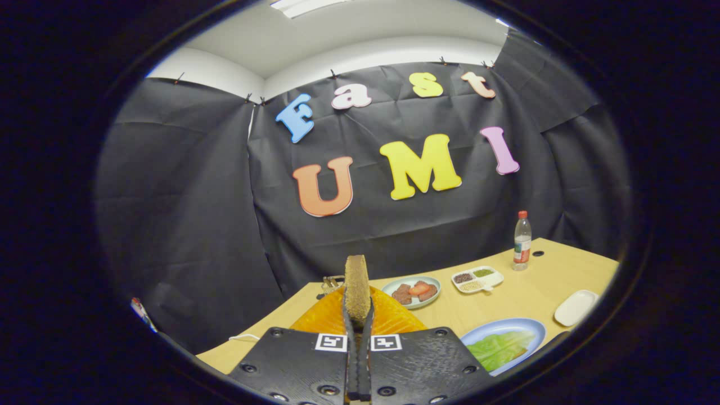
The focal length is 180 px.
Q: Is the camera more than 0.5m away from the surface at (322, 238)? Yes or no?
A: Yes
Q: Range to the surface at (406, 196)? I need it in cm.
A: 84.3
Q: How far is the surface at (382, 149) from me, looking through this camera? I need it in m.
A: 0.869
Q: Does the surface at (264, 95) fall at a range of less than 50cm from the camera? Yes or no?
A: No
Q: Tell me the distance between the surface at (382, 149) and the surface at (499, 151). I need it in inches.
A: 26.4
